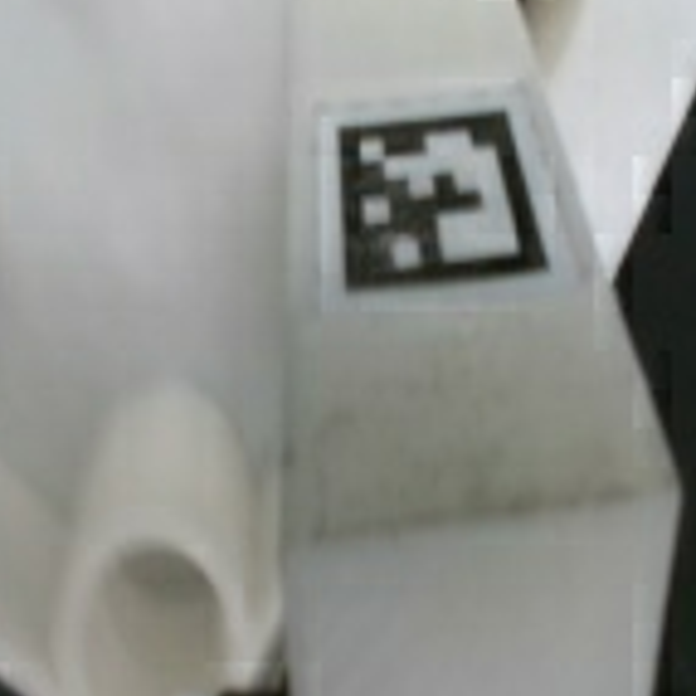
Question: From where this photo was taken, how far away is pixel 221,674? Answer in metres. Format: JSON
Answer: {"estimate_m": 0.147}

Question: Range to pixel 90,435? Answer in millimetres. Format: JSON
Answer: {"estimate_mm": 158}

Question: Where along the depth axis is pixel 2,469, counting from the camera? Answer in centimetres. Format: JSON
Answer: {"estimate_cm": 15.8}

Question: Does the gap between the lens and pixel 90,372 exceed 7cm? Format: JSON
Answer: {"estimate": true}

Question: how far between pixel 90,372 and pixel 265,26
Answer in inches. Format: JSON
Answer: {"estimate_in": 2.0}

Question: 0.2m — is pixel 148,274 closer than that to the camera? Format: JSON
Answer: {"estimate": true}

